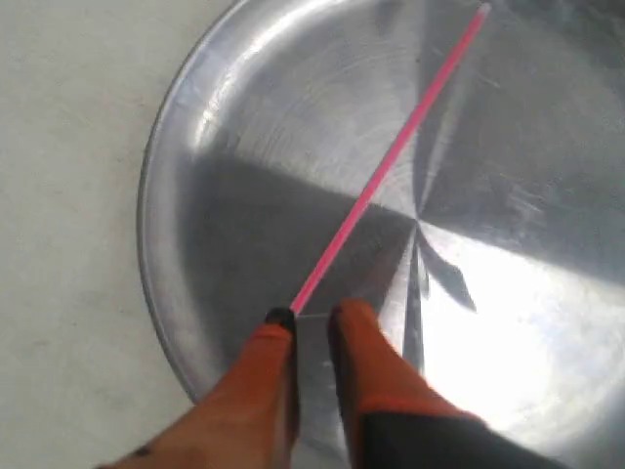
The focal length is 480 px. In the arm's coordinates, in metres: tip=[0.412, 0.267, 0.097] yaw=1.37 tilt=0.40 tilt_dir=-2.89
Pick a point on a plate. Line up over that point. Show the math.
Plate: pixel (244, 117)
Where the gripper would land: (352, 285)
Gap right in the image ≈ -0.055 m
Gap up in the image ≈ 0.082 m
Image right, in the arm's axes = (cos(yaw), sin(yaw)) = (cos(1.37), sin(1.37)) = (0.199, 0.980)
Image up, in the arm's axes = (-sin(yaw), cos(yaw)) = (-0.980, 0.199)
Move = gap right × image right + gap up × image up = -0.055 × (0.199, 0.980) + 0.082 × (-0.980, 0.199) = (-0.091, -0.038) m
Target = tip + move = (0.412, 0.267) + (-0.091, -0.038) = (0.321, 0.229) m
Length of the move = √((-0.091)² + (-0.038)²) = 0.099 m
Lined up already (within 0.02 m)? 0.099 ≥ 0.02, so no
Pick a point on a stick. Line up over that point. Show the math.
Stick: pixel (391, 157)
Where the gripper would land: (352, 285)
Gap right in the image ≈ 0.017 m
Gap up in the image ≈ 0.062 m
Image right, in the arm's axes = (cos(yaw), sin(yaw)) = (cos(1.37), sin(1.37)) = (0.199, 0.980)
Image up, in the arm's axes = (-sin(yaw), cos(yaw)) = (-0.980, 0.199)
Move = gap right × image right + gap up × image up = 0.017 × (0.199, 0.980) + 0.062 × (-0.980, 0.199) = (-0.057, 0.029) m
Target = tip + move = (0.412, 0.267) + (-0.057, 0.029) = (0.355, 0.296) m
Length of the move = √((-0.057)² + 0.029²) = 0.064 m
Lined up already (within 0.02 m)? 0.064 ≥ 0.02, so no
